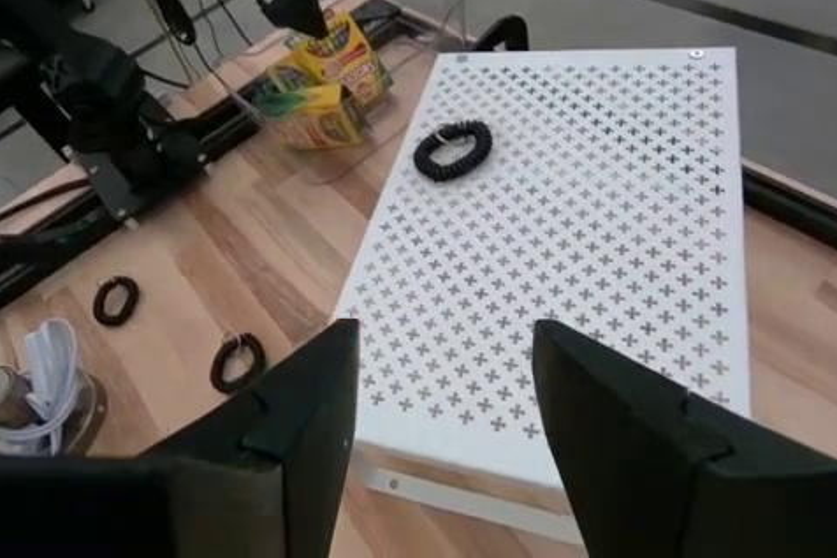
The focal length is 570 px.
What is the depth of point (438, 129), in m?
0.42
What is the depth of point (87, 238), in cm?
64.8
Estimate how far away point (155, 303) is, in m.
0.57
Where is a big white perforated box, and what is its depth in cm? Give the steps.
Position in the image: (581, 234)
Edges: (349, 277), (743, 263)
Size in pixels = sqrt((743 - 349)^2 + (277 - 263)^2) = 394 px
Real size: about 21.9 cm
Distance from the camera = focal length * real size / size in pixels = 570 * 21.9 / 394 = 31.7 cm
